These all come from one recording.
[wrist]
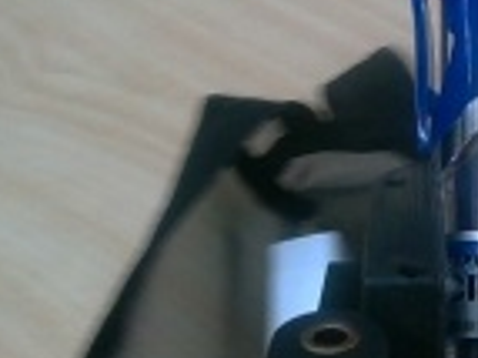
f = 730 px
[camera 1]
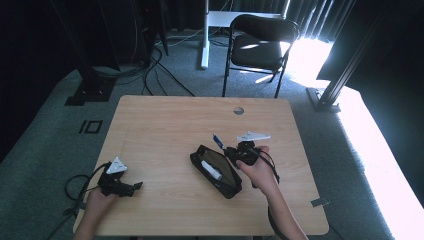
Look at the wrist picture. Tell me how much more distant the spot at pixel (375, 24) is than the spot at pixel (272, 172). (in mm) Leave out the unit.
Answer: 56
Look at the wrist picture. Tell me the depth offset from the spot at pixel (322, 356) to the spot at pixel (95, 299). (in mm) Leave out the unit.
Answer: 205
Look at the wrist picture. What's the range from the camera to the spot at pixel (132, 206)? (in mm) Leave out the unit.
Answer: 294
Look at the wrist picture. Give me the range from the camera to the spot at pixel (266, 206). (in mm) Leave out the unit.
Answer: 250
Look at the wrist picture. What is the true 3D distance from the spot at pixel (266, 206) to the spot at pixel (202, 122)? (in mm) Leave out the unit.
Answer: 45
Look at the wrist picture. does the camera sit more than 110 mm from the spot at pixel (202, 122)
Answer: Yes.
